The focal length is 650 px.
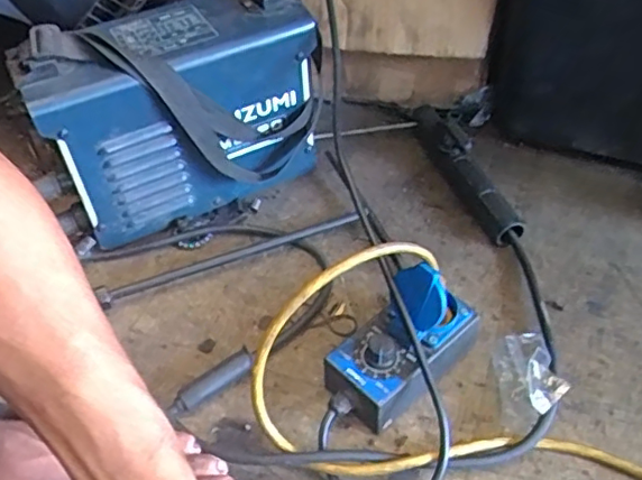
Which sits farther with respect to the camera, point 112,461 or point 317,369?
point 317,369

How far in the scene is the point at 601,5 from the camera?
1.844 feet

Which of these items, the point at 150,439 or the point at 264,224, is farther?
the point at 264,224

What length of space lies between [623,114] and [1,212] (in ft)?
1.934

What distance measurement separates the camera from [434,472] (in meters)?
0.465

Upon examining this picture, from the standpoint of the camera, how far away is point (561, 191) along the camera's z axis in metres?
0.666

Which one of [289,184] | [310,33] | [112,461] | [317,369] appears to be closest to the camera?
[112,461]

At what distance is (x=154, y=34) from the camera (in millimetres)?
596

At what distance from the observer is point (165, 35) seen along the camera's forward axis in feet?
1.953

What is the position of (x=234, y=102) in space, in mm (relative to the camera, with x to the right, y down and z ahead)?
(-81, -129, 606)

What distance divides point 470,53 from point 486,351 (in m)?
0.304

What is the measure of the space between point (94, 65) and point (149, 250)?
18.5cm

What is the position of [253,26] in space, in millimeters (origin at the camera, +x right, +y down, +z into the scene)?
(-62, -196, 596)

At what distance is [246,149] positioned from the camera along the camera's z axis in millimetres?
642

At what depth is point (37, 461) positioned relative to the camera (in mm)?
396

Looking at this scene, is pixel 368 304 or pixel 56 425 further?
pixel 368 304

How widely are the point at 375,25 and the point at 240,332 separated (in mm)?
343

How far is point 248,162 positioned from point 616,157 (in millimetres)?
386

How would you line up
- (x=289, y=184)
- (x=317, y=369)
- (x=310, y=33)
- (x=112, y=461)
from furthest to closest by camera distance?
(x=289, y=184) > (x=310, y=33) > (x=317, y=369) > (x=112, y=461)

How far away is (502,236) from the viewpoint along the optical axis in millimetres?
620

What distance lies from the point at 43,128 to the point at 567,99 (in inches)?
19.66

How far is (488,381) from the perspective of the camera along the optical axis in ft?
1.705

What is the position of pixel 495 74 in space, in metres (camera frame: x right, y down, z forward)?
(0.187, -0.178, 0.696)
